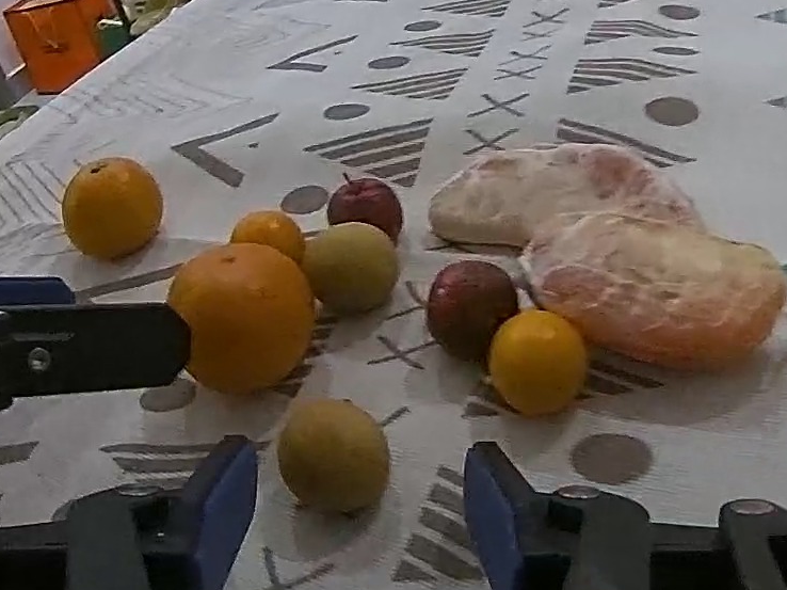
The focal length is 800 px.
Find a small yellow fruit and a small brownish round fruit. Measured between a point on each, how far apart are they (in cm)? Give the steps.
Small yellow fruit: pixel (332, 448), depth ≈ 17.5 cm
Small brownish round fruit: pixel (474, 295), depth ≈ 19.9 cm
Offset across the image ≈ 4.8 cm
Depth offset = 19.9 − 17.5 = 2.4 cm
Total distance = √(offset across the image² + depth offset²) = √(4.8² + 2.4²) = 5.4 cm
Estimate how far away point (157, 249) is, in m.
0.290
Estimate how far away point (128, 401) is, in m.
0.228
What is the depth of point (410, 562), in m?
0.165
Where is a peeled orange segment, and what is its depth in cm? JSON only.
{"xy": [663, 295], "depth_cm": 18.0}
